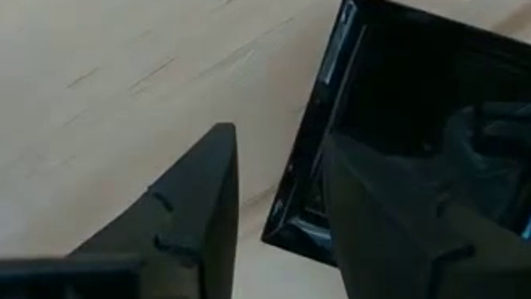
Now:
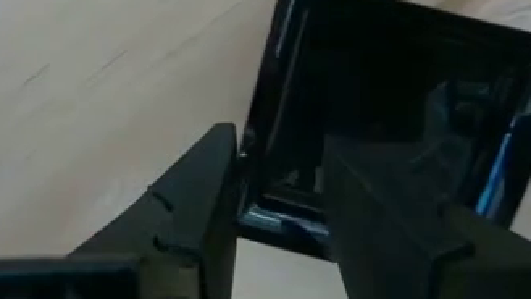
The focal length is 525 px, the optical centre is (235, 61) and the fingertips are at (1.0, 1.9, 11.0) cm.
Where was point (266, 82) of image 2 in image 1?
[318, 97]
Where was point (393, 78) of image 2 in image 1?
[448, 99]
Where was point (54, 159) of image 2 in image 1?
[94, 160]
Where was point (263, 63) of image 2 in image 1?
[318, 78]
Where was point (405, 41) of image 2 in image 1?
[463, 63]
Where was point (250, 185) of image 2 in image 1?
[294, 198]
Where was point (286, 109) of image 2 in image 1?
[335, 123]
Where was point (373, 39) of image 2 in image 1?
[431, 59]
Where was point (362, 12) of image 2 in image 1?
[419, 31]
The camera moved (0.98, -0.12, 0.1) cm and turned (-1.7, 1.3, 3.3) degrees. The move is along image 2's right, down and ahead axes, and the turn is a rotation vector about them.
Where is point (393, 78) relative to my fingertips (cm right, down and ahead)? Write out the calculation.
Match in image 1: (448, 99)
Lens distortion: small
With the camera's turn undone = (448, 99) rotated by (1.7, -1.3, -3.3) degrees = (435, 71)
Parallax in x = 435 − 393 = 42 px
Pixels from centre = 435 − 235 = 200 px
Depth = (focal length × move right − pixels from centre × move ahead) / parallax = (525 × 0.98 − 200 × 0.1) / 42 = (514.5 − 20) / 42 = 494.5 / 42 = 11.8 cm
Right of the camera = (x − centre x) × depth / focal length = (393 − 235) × 11.8 / 525 = 3.6 cm
Down from the camera = (y − centre y) × depth / focal length = (78 − 61) × 11.8 / 525 = 0.4 cm
Offset = (right, down, depth) − fingertips = (3.6, 0.4, 11.8) − (1.0, 1.9, 11.0) = (2.6, -1.5, 0.8) cm
Would closing now pinch that exact spot? maybe
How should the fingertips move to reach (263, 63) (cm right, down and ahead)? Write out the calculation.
Match in image 1: (318, 78)
Lens distortion: small
With the camera's turn undone = (318, 78) rotated by (1.7, -1.3, -3.3) degrees = (306, 58)
Parallax in x = 306 − 263 = 43 px
Pixels from centre = 306 − 235 = 71 px
Depth = (focal length × move right − pixels from centre × move ahead) / parallax = (525 × 0.98 − 71 × 0.1) / 43 = (514.5 − 7.1) / 43 = 507.4 / 43 = 11.8 cm
Right of the camera = (x − centre x) × depth / focal length = (263 − 235) × 11.8 / 525 = 0.6 cm
Down from the camera = (y − centre y) × depth / focal length = (63 − 61) × 11.8 / 525 = 0.0 cm
Offset = (right, down, depth) − fingertips = (0.6, 0.0, 11.8) − (1.0, 1.9, 11.0) = (-0.4, -1.9, 0.8) cm
Would closing now pinch that exact spot? maybe
